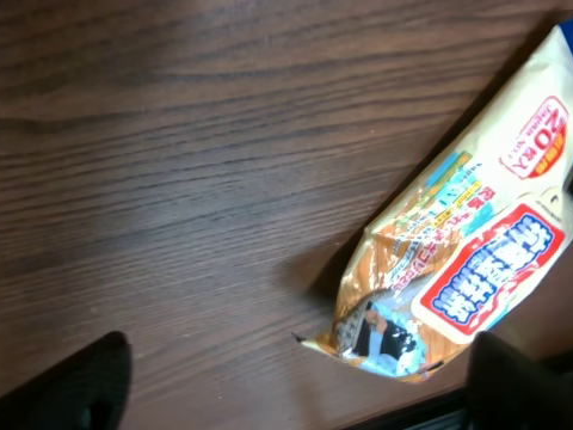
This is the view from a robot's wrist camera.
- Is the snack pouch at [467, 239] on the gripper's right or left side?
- Should be right.
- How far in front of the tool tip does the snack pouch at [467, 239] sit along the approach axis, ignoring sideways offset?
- Estimated 4.9 inches.
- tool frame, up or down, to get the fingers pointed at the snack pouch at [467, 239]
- You'd move down.
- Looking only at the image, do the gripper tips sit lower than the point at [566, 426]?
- No.
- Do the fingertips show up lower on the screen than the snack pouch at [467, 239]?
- Yes.
